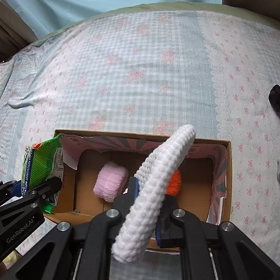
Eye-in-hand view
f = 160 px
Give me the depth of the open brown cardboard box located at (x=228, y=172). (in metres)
about 0.201 m
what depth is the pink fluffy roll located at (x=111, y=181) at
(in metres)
about 0.292 m
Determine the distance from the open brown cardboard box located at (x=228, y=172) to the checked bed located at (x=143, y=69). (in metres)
about 0.330 m
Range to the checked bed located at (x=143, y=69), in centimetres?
about 39.8 cm
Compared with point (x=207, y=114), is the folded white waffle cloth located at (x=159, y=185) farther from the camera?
no
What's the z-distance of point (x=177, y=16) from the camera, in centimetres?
about 43.4 cm
